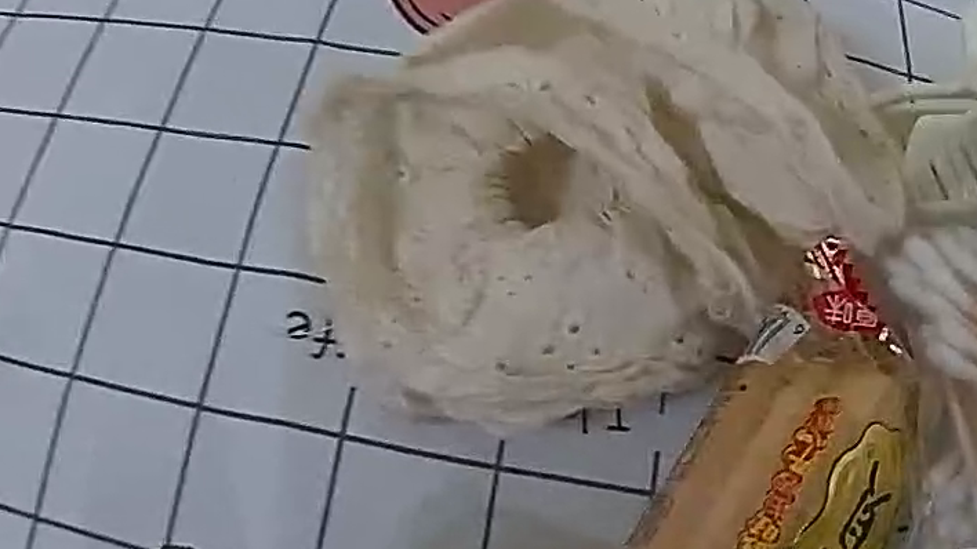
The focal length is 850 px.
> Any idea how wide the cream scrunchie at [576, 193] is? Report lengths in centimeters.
7.4
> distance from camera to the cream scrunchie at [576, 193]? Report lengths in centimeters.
14.2
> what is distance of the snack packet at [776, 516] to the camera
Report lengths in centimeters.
12.0
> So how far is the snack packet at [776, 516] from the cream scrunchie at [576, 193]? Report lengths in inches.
2.4
